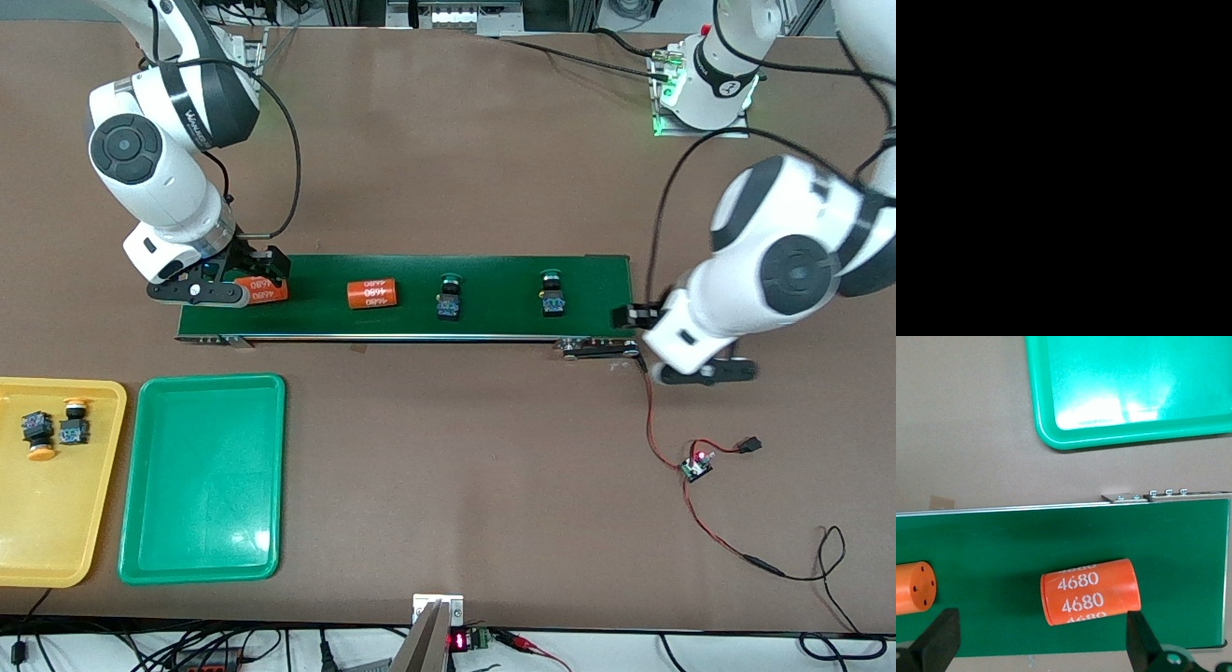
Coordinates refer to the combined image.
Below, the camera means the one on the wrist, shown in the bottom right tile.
how far r the fingers from the orange cylinder seen at (1090,592)
Answer:
Approximately 8.1 centimetres
